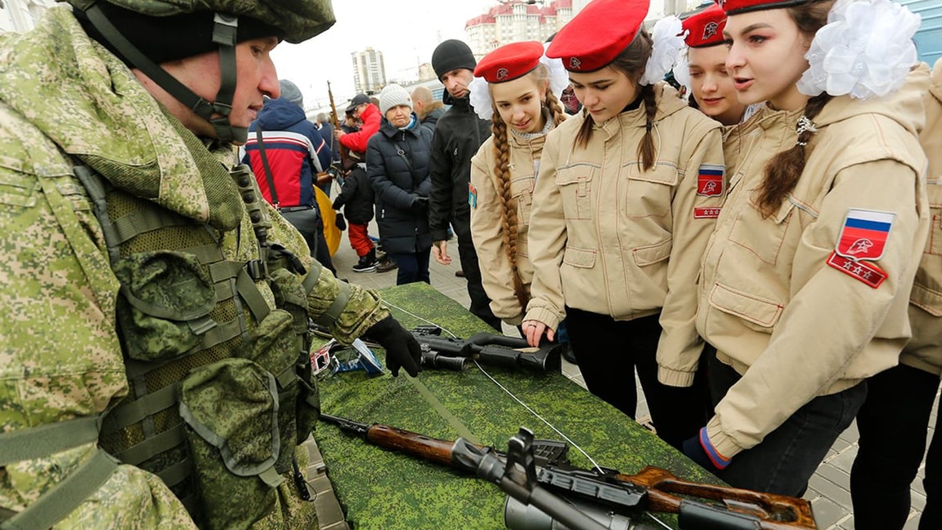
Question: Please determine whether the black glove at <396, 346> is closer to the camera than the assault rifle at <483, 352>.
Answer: yes

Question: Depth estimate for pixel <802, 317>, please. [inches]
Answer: Around 36.0 in.

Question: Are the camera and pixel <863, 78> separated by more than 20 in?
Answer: yes

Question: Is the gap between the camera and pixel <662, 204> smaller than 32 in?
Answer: no

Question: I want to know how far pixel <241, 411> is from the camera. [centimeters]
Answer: It's 82.3 cm away.

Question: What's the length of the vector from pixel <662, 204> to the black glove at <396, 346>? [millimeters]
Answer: roughly 663 mm

